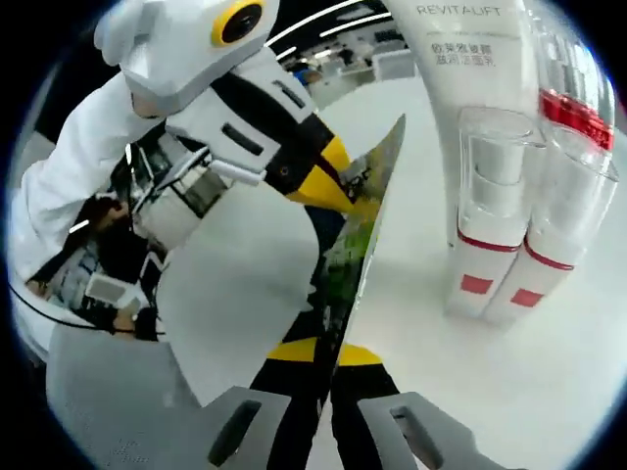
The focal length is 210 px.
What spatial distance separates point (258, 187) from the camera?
37.2 cm

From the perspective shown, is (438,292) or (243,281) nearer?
(438,292)

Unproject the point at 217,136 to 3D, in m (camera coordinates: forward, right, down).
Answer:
(0.083, -0.055, -0.054)

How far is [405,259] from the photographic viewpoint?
0.522ft

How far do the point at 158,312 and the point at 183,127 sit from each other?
35.7cm

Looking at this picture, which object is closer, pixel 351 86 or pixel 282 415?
pixel 282 415

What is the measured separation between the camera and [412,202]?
194 millimetres

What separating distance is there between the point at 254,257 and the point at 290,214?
7.1cm

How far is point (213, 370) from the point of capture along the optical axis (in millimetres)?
157

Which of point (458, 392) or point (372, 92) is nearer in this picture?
point (458, 392)

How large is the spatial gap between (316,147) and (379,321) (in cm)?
12.4

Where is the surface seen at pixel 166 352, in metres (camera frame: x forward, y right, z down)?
(0.201, -0.231, 0.155)

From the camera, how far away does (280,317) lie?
17.1 cm

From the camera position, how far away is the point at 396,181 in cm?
22.4

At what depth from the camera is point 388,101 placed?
1.482 feet

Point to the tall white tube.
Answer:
(470, 88)

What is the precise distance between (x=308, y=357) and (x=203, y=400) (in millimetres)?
169

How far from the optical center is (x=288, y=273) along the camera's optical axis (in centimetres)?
20.1
